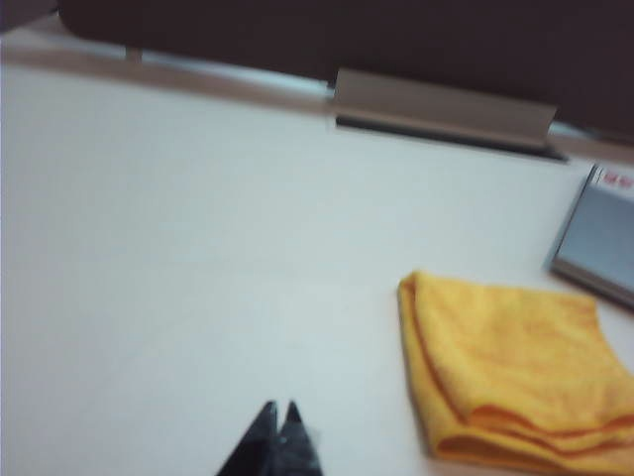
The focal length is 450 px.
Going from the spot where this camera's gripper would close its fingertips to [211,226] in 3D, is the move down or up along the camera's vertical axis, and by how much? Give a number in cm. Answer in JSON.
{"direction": "up", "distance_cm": 4.9}

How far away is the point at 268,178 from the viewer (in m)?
0.490

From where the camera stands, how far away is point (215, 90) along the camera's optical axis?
0.688 meters

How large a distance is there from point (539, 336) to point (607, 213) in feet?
0.923

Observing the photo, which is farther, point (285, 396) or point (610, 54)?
point (610, 54)

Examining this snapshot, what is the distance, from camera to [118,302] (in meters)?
0.307

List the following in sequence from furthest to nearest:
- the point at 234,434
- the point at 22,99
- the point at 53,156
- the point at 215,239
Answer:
the point at 22,99 > the point at 53,156 > the point at 215,239 > the point at 234,434

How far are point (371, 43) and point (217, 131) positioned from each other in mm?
303

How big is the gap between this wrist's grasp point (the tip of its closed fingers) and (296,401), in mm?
184

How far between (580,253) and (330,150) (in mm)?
309

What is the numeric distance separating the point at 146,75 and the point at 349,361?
0.584 meters

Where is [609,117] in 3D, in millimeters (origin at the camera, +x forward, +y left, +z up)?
(806, -507, 217)

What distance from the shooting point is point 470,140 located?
71.9 centimetres

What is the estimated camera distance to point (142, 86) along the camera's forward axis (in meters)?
0.644

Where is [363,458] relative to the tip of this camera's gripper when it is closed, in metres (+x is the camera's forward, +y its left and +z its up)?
(0.153, -0.030, -0.082)

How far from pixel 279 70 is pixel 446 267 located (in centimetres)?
47.3

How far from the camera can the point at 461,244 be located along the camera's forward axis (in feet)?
1.476

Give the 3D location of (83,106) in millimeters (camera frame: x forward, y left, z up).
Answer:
(553, 296, 162)

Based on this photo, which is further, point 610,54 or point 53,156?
point 610,54

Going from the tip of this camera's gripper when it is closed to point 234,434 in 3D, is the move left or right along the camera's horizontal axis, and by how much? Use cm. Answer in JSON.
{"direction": "left", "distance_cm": 4.0}

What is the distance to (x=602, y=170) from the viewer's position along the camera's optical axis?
25.74 inches

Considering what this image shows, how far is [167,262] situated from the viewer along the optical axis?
0.349 metres

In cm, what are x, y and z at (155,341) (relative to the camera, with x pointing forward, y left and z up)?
(28.6, 10.8, -6.5)

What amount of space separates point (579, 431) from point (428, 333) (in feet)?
0.338

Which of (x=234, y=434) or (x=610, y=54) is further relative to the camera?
(x=610, y=54)

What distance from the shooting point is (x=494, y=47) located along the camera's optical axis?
28.16 inches

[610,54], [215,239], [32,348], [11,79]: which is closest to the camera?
[32,348]
